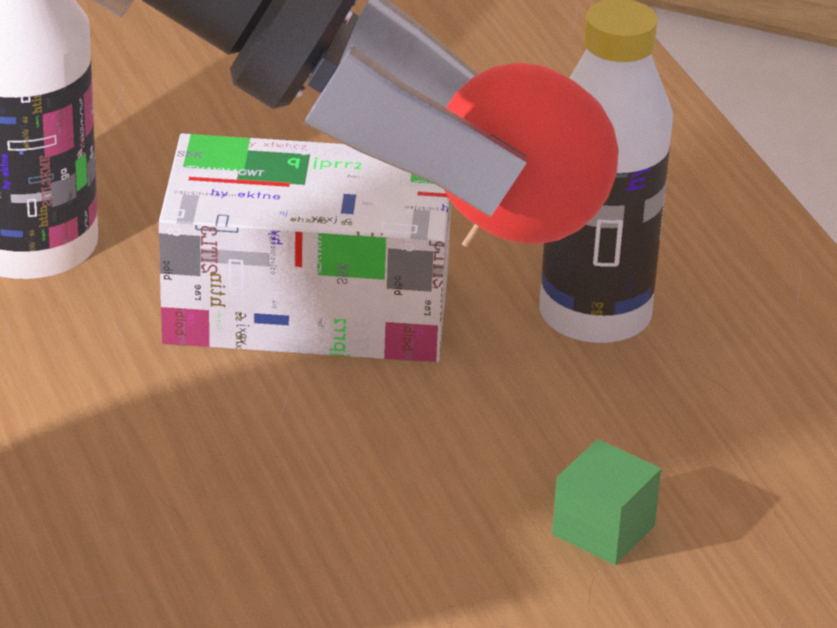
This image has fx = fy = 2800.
Q1. Tell me the distance between the camera and the spot at [253, 172]. Answer in feet.
A1. The depth is 4 feet.

Q2. how far away is the box at [301, 251] from the camera in this shot
Answer in feet.
A2. It's about 4 feet away.

Q3. I want to know how far the bottle at [624, 233] is from the camera. Answer in feet.
A3. Maybe 4 feet.

